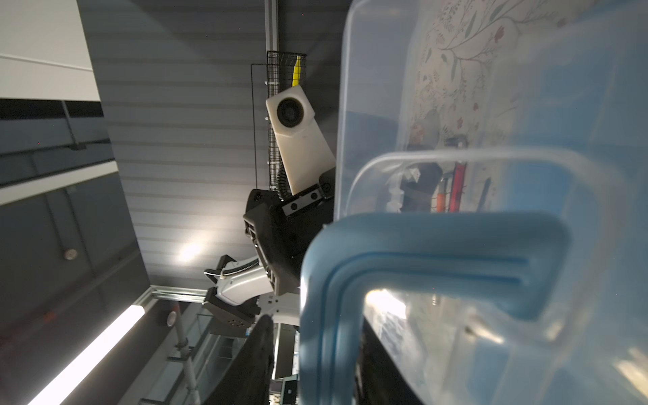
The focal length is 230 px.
Measured from the camera, is the spot at pixel 232,216 farther than the spot at pixel 254,225? Yes or no? yes
So which is further, the spot at pixel 239,165 or the spot at pixel 167,299? From the camera's viewpoint, the farther of the spot at pixel 239,165 and the spot at pixel 167,299 is the spot at pixel 167,299.
Depth of the spot at pixel 327,295 from the viewer? The spot at pixel 327,295 is at a depth of 7.1 cm.
If I'm looking through this camera, how far away is the spot at pixel 272,169? From where the picture was taken, the spot at pixel 272,169 is about 71.7 cm away.
I'm wondering how far the spot at pixel 239,165 is from the spot at pixel 167,299. A string stretched from the spot at pixel 167,299 to the spot at pixel 239,165 would measure 65.8 cm.
Could you estimate how far the spot at pixel 298,140 is from the camera? Along the camera's viewing axis, the spot at pixel 298,140 is 19.9 cm out.
